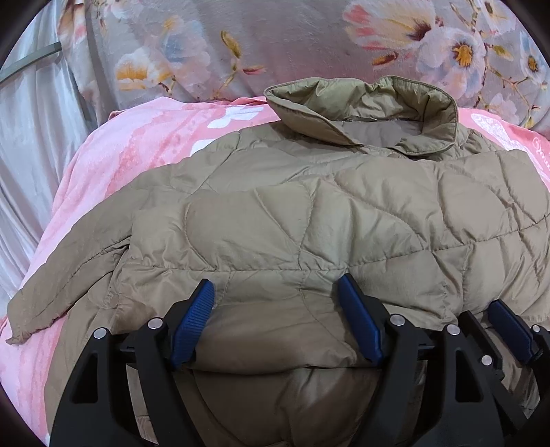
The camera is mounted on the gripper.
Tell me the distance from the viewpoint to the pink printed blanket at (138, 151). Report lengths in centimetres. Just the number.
29.6
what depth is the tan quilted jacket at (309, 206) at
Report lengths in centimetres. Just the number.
13.8
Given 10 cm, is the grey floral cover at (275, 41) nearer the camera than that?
No.
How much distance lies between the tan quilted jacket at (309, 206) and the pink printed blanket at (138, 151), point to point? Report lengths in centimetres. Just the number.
32.4
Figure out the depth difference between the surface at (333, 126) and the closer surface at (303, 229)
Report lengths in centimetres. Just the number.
5.9
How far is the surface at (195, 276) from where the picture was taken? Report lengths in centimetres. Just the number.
11.8
